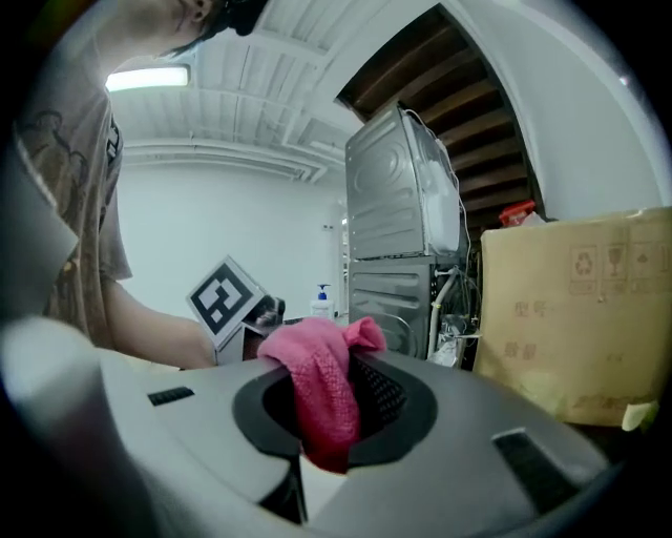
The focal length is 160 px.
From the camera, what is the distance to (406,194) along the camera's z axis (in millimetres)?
605

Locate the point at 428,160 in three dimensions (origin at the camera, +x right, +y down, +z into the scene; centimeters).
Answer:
(44.6, -50.5, 61.9)

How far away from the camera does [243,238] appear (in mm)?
1864

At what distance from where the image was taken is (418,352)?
0.560 meters

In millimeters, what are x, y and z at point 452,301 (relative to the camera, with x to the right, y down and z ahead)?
(506, 159, 595)

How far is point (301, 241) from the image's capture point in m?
2.308

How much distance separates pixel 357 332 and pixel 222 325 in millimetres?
114

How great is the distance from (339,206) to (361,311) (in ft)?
7.314

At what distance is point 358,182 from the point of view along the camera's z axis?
33.44 inches

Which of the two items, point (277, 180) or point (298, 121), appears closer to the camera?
point (298, 121)

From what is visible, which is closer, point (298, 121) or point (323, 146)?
point (298, 121)

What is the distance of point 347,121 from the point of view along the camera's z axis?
1301mm

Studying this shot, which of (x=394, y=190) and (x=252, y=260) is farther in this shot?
(x=252, y=260)

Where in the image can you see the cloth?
(320, 383)

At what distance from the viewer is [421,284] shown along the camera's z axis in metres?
0.561

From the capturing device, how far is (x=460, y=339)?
198 mm

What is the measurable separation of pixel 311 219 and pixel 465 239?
82.00 inches

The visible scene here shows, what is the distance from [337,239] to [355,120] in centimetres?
172.4
